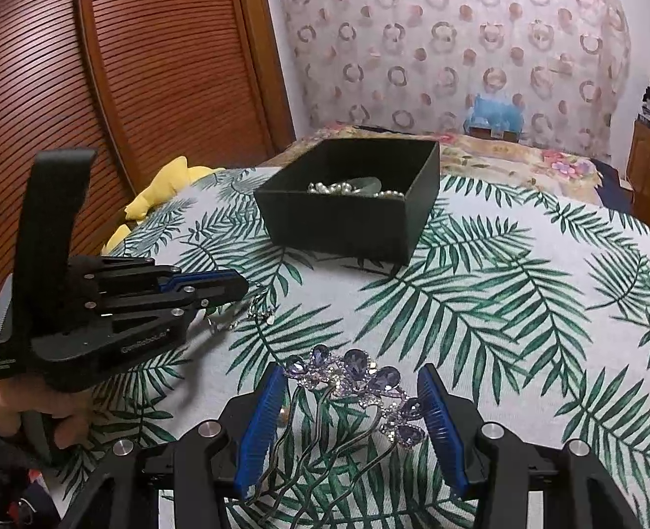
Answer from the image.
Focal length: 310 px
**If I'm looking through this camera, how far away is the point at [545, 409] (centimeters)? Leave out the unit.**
11.6

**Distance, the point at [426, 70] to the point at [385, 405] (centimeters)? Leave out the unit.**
210.1

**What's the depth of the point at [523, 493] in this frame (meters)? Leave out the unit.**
0.042

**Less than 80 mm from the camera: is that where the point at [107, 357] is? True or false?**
false

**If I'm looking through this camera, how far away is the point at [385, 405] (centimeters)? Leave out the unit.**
11.2

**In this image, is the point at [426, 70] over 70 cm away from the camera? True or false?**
true

